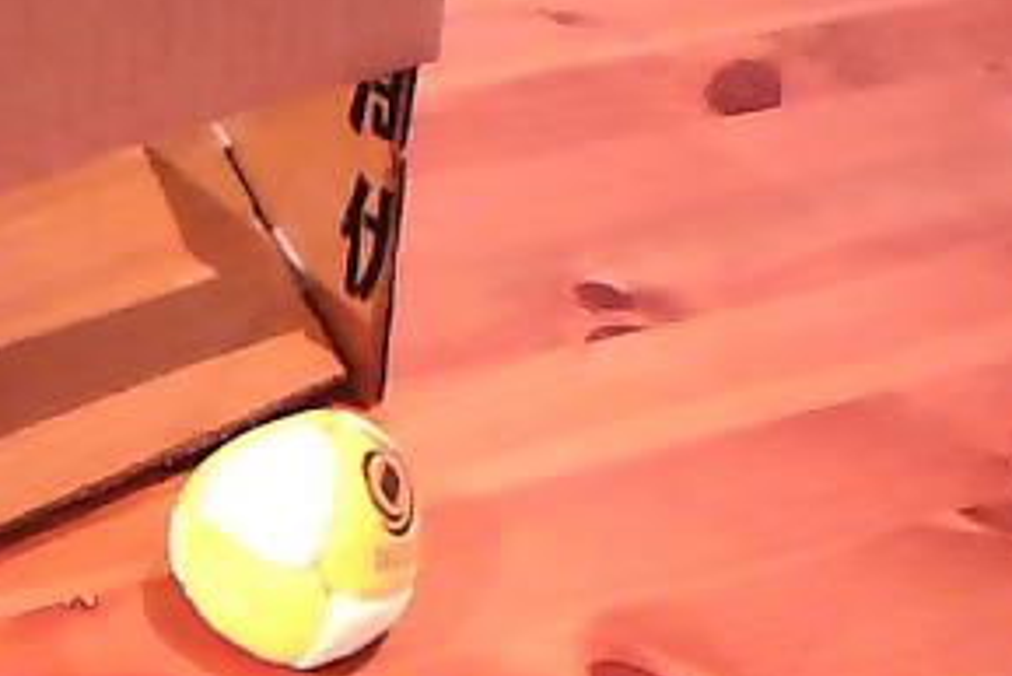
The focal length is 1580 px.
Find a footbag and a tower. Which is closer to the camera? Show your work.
Footbag: pixel (295, 537), depth ≈ 34.0 cm
Tower: pixel (1, 82), depth ≈ 30.4 cm
Depths: 30.4 < 34.0
Closer to the camera: tower
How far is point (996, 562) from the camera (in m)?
0.402
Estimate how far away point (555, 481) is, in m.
0.415
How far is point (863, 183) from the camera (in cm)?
51.6
